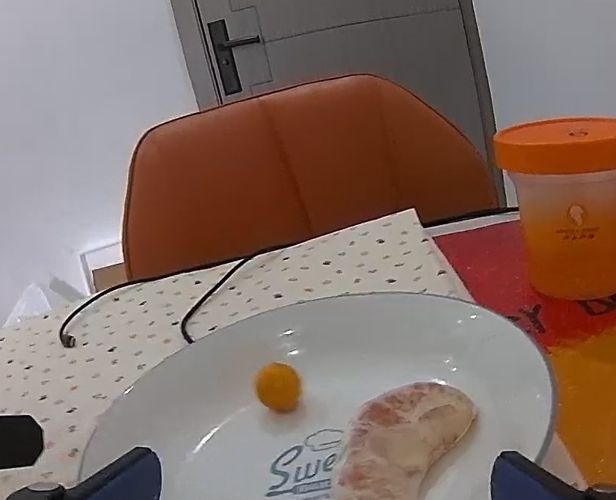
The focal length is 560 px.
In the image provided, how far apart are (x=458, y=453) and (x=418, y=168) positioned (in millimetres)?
548

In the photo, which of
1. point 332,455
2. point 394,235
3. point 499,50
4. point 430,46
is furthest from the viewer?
point 430,46

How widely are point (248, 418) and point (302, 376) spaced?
0.038 metres

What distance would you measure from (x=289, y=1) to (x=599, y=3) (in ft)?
3.130

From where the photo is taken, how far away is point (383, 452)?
8.30 inches

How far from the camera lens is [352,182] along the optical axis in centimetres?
73.4

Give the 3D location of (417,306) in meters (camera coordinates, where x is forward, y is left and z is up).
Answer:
(0.295, -0.059, -0.030)

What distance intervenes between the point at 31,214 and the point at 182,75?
0.699m

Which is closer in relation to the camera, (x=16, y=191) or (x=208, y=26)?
(x=208, y=26)

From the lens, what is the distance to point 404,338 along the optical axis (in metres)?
0.290

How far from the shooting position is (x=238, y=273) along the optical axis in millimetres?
531

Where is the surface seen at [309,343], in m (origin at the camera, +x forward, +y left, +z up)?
(0.311, -0.001, -0.052)

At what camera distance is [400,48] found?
5.379 feet

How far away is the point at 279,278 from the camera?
0.476m

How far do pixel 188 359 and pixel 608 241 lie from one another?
26.5 centimetres

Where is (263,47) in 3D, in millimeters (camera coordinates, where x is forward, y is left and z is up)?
(1627, 136, 621)

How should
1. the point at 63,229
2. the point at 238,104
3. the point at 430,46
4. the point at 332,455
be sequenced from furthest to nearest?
the point at 63,229 > the point at 430,46 > the point at 238,104 > the point at 332,455

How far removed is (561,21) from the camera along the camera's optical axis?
3.554 ft

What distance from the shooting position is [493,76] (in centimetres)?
160.6

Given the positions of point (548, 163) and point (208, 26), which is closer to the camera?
point (548, 163)

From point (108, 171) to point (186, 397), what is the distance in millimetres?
1596

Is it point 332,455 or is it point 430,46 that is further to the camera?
point 430,46

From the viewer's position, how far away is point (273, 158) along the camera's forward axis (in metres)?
0.727
